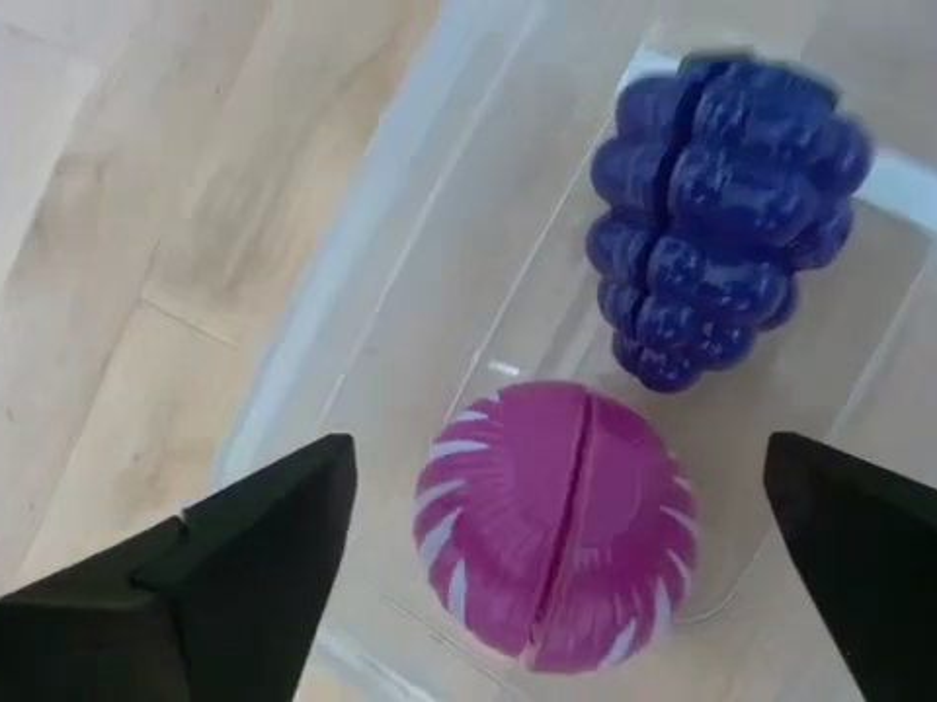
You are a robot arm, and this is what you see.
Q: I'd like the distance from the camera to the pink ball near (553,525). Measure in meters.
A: 0.100 m
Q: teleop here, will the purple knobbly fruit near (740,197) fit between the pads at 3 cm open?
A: Yep
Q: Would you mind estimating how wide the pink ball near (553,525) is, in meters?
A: 0.051 m
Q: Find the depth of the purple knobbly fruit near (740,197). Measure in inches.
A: 4.1 in
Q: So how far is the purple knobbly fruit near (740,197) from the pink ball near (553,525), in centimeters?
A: 6.2 cm
